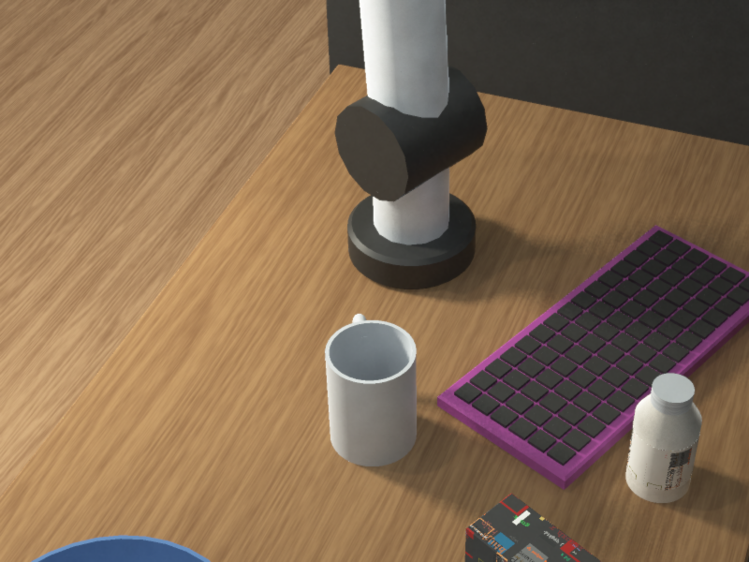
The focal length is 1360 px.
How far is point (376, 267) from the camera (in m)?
1.205
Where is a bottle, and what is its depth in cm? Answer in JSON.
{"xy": [664, 440], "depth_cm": 98.1}
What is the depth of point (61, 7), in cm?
304.5
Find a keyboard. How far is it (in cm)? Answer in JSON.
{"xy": [602, 354], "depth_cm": 112.3}
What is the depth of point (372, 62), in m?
1.106
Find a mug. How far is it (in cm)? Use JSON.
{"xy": [373, 406], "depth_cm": 101.5}
